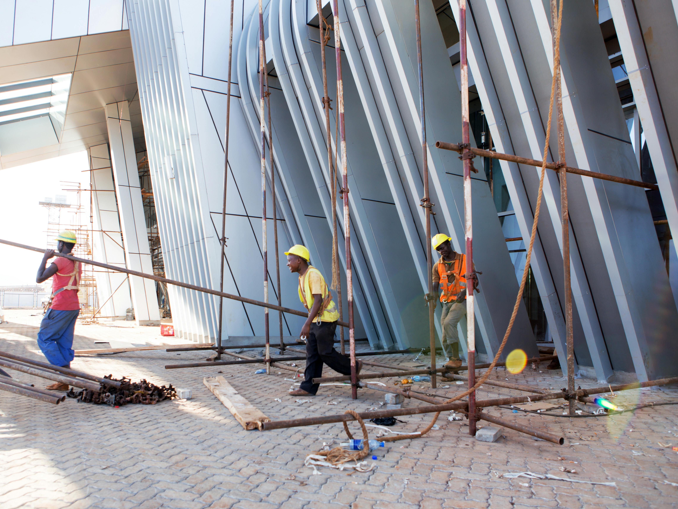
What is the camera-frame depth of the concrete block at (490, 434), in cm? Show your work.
Opposite edges: (476, 432), (501, 435)
True size across the view ~ 20.8 cm
Size in pixels = sqrt((501 - 476)**2 + (435 - 432)**2) = 25 px
Focal length ~ 480 px
Depth = focal length * true size / size in pixels = 480 * 20.8 / 25 = 399.4 cm
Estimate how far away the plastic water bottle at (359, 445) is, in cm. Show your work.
Opposite edges: (339, 444), (384, 445)
True size across the view ~ 33.8 cm
Size in pixels = sqrt((384 - 339)**2 + (445 - 444)**2) = 45 px
Depth = focal length * true size / size in pixels = 480 * 33.8 / 45 = 360.5 cm
